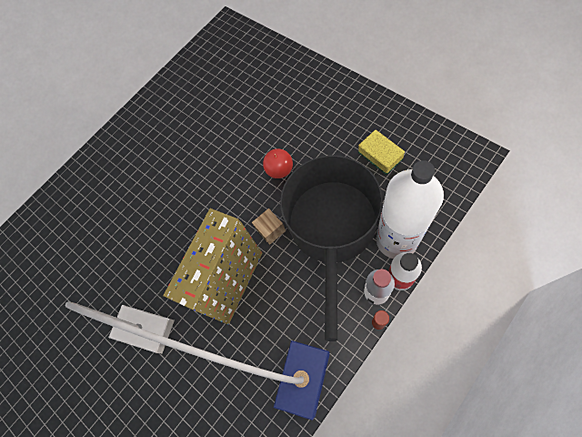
the sponge located at [381, 152] z distance from camera = 34.6 in
true distance the sponge located at [381, 152] to the box located at [215, 268] = 18.2 in
greater camera distance (the cube located at [268, 226], the spot at pixel [383, 297]) = The cube located at [268, 226]
closest between the box located at [215, 268] and the spot at pixel [237, 274] = The box located at [215, 268]
range to the spot at pixel [445, 331] = 53.6 in
the bottle located at [405, 270] depth from viewpoint = 27.6 in
